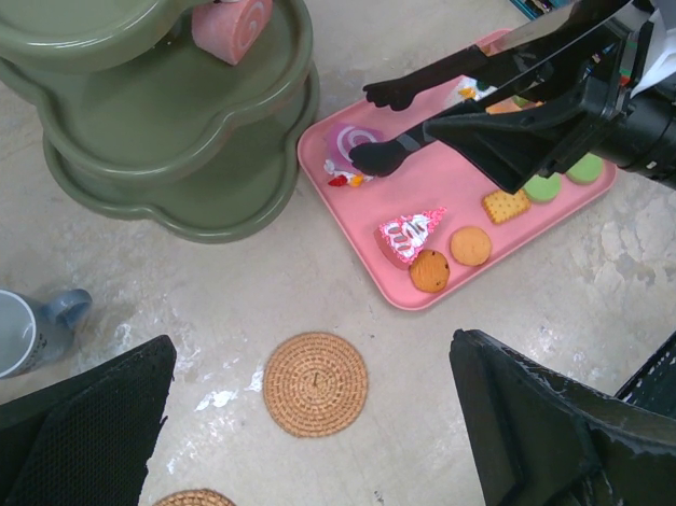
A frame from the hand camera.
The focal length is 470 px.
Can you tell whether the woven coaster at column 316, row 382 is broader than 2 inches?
Yes
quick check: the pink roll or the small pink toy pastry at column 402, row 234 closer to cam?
The pink roll
